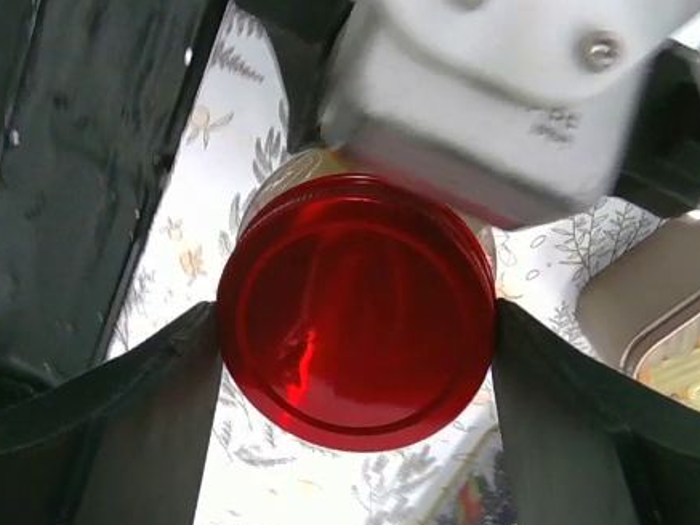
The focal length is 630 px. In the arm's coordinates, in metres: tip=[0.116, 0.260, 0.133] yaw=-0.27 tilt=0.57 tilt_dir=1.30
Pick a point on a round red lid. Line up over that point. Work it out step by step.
Round red lid: at (356, 309)
Going straight down, the gripper lands at: (358, 316)
Gap right in the picture ≈ 0.000 m
Gap up in the picture ≈ 0.007 m
Picture right, in the arm's axes = (cos(yaw), sin(yaw)) = (cos(-0.27), sin(-0.27)) = (0.964, -0.267)
Picture up, in the arm's axes = (-sin(yaw), cos(yaw)) = (0.267, 0.964)
Move = gap right * picture right + gap up * picture up = 0.000 * (0.964, -0.267) + 0.007 * (0.267, 0.964) = (0.002, 0.007) m
Goal = tip + move = (0.116, 0.260) + (0.002, 0.007) = (0.118, 0.267) m
Distance to move = sqrt(0.002^2 + 0.007^2) = 0.007 m
Lined up before moving (within 0.02 m)? 0.007 < 0.02, so yes
